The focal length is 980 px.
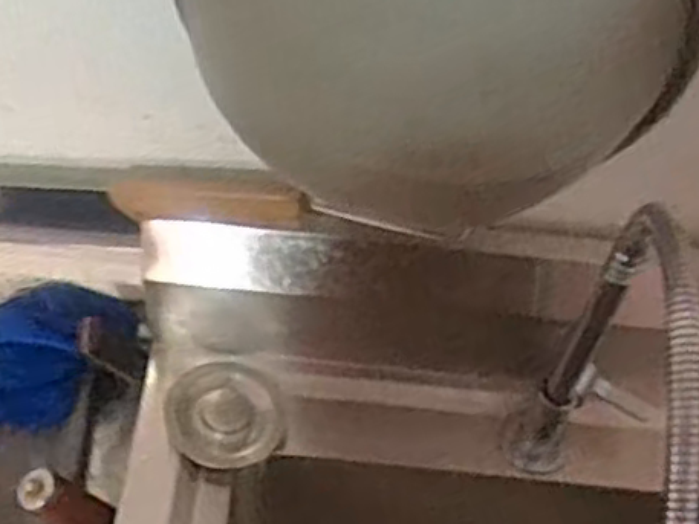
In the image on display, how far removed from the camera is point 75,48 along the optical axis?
60.0 cm

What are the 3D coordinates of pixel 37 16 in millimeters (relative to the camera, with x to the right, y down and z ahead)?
(-191, -150, 594)

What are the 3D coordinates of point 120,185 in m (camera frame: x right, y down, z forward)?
(-0.150, -0.050, 0.634)

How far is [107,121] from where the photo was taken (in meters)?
0.619

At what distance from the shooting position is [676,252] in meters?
0.441

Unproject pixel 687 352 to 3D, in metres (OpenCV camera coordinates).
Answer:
(0.142, 0.038, 0.418)

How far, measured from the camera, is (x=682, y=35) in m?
0.473

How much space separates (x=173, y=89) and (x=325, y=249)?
14.2cm

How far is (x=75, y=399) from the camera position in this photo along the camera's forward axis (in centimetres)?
72.9

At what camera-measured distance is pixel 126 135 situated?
62.3 cm

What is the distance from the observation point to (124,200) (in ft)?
2.088

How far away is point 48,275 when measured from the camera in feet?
2.486

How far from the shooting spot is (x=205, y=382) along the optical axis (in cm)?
69.1

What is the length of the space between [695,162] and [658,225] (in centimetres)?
26.8
